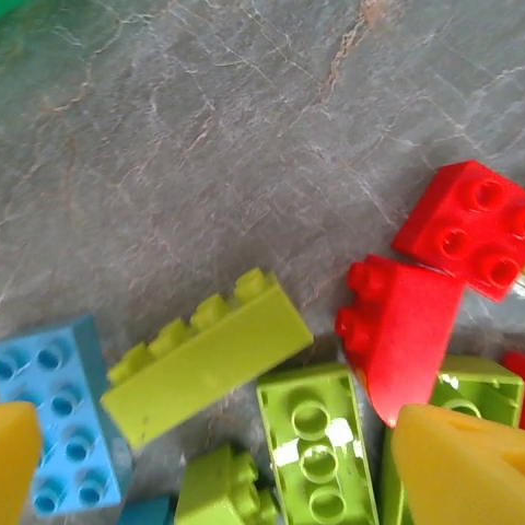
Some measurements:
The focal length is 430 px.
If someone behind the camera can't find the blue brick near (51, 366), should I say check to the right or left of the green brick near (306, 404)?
left
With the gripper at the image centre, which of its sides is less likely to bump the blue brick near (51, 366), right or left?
right
